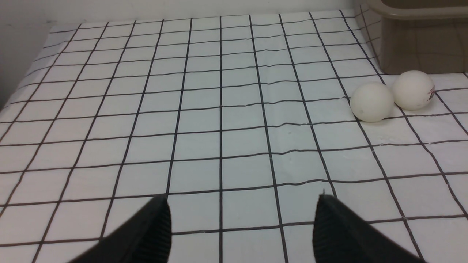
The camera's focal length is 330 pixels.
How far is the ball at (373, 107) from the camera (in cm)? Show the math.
True size: about 3.8 cm
Edges: (363, 84), (380, 120)
Size in the image = sqrt((380 - 363)^2 + (120 - 84)^2) = 40 px
Depth = focal length * true size / size in the image = 330 * 3.8 / 40 = 31.4 cm
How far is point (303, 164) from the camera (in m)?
0.292
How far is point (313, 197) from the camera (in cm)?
26.7
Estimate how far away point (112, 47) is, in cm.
45.7
